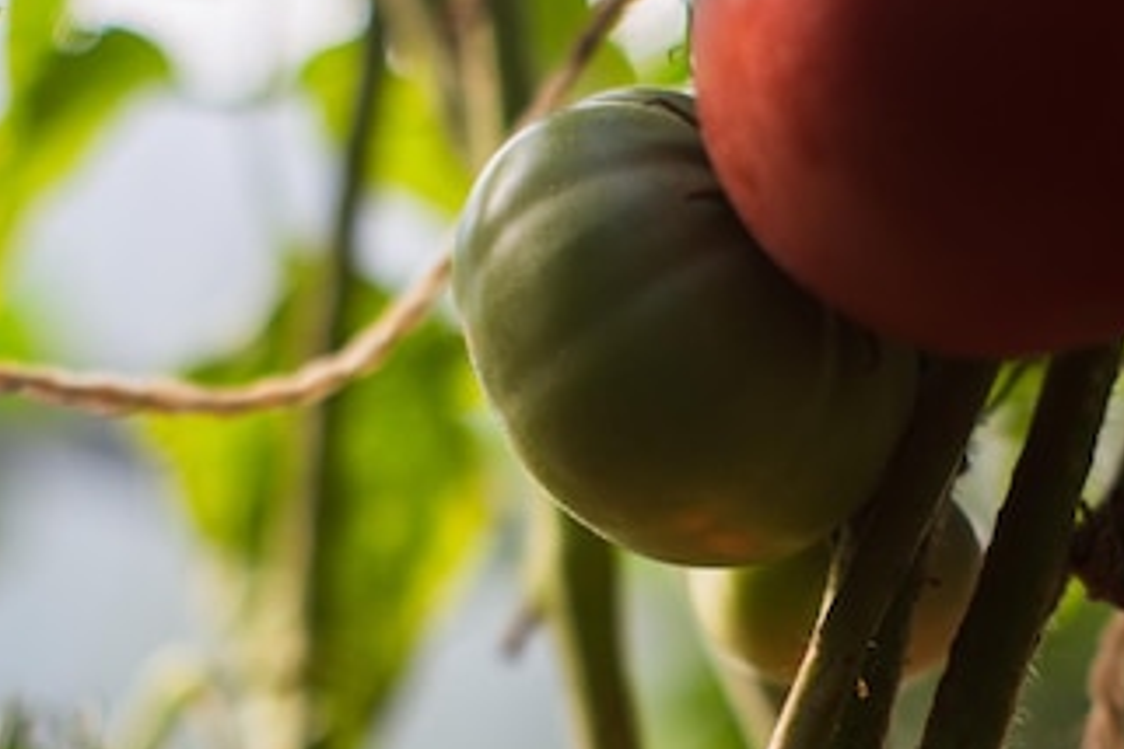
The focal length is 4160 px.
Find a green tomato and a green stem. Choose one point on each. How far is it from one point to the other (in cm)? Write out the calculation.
Green tomato: pixel (663, 344), depth ~ 54.5 cm
Green stem: pixel (302, 701), depth ~ 102.7 cm
Offset in the image plane ~ 10.4 cm
Depth offset = 102.7 - 54.5 = 48.2 cm
Total distance = sqrt(offset in the image plane**2 + depth offset**2) = sqrt(10.4**2 + 48.2**2) = 49.3 cm
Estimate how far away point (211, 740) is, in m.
1.040
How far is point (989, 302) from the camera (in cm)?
51.3
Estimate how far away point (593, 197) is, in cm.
55.5
